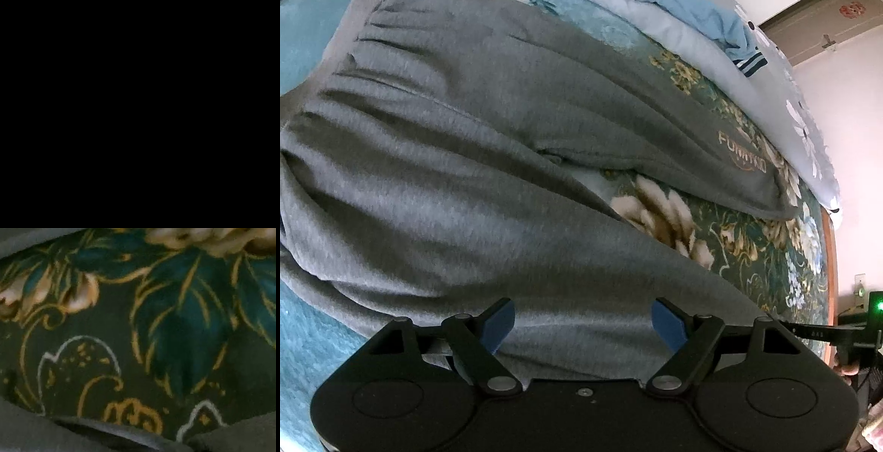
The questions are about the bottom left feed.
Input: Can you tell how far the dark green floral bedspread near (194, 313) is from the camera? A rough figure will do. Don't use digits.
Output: nineteen centimetres
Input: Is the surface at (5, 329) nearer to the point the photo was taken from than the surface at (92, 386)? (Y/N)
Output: N
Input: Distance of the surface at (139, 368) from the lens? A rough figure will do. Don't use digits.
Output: nineteen centimetres
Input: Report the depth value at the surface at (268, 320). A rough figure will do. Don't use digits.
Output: eighteen centimetres
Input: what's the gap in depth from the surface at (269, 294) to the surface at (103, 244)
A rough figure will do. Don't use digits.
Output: four centimetres
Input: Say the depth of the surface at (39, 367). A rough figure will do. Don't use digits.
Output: twenty centimetres
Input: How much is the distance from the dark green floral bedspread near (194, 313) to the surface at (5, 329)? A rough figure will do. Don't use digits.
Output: fifteen centimetres
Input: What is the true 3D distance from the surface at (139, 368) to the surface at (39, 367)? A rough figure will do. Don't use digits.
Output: seven centimetres
